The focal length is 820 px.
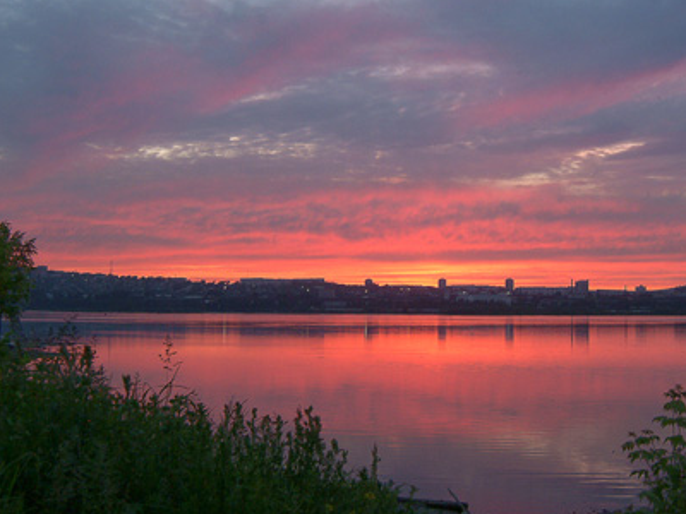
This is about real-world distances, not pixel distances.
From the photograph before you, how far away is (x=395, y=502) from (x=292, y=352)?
56.3 m

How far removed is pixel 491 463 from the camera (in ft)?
68.2

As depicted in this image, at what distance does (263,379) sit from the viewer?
40.4 meters

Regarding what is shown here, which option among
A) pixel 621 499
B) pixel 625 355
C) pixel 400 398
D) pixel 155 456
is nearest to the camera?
pixel 155 456

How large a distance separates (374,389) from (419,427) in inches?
435

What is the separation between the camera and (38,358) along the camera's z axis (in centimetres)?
943

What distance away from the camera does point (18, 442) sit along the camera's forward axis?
265 inches

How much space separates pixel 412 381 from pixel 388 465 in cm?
2156

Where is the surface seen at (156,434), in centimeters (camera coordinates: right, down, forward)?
(-145, 141, 688)

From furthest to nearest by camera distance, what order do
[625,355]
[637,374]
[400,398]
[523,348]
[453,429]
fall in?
[523,348] > [625,355] > [637,374] > [400,398] > [453,429]

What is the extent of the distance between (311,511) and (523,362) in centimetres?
5063

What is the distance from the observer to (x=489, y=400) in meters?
34.2

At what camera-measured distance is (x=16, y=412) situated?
7.42 meters

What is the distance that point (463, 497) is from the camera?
16.7m

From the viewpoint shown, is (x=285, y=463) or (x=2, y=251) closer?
(x=285, y=463)

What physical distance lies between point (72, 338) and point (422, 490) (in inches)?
387

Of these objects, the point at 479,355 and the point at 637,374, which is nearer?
the point at 637,374

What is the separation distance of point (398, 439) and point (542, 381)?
1976 centimetres

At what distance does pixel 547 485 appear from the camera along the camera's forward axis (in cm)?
1810

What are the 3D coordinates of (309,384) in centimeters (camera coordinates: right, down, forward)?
(-144, 593, 3908)

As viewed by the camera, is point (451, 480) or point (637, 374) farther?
point (637, 374)

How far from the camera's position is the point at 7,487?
6388 millimetres

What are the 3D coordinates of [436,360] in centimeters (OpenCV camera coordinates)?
(658, 719, 5696)
